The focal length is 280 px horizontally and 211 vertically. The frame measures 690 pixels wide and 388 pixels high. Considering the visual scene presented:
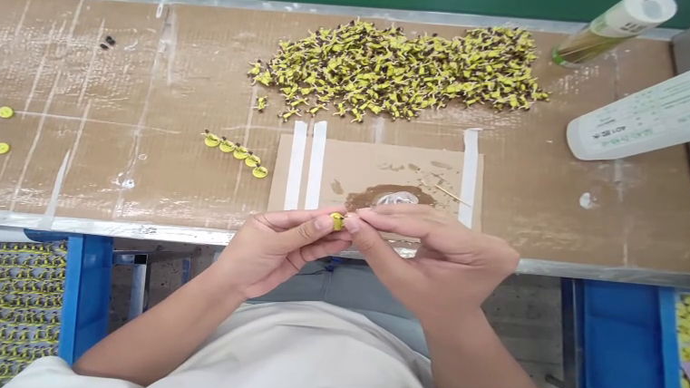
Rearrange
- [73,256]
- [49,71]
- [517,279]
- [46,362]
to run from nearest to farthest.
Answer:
1. [46,362]
2. [49,71]
3. [73,256]
4. [517,279]

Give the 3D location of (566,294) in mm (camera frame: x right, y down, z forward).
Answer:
(424, 270, 685)

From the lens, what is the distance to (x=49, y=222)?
24.6 centimetres

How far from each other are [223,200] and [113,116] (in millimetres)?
198

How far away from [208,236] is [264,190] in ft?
0.32

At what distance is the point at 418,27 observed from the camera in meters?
0.44

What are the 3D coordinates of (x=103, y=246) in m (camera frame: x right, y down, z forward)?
(-0.435, 0.123, 0.416)

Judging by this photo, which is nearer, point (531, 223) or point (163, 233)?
point (163, 233)

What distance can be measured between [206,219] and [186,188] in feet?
0.18

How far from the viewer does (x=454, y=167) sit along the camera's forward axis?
1.274 feet

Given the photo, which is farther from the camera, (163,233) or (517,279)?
(517,279)

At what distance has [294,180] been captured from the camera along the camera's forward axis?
13.05 inches

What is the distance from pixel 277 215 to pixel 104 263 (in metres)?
0.44

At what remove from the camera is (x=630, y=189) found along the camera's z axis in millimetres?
447

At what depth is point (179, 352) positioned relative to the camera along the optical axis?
220 mm

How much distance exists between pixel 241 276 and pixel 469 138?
344 millimetres

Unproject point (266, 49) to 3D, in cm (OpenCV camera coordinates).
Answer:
(-10.3, -24.4, 37.4)

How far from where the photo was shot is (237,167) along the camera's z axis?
1.066 feet

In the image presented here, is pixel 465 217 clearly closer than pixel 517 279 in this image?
Yes

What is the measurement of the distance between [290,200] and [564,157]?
338 millimetres

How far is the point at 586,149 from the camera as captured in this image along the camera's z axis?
422 millimetres

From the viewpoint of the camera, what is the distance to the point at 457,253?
194 mm

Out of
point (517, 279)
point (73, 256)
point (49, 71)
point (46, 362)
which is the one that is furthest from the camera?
point (517, 279)
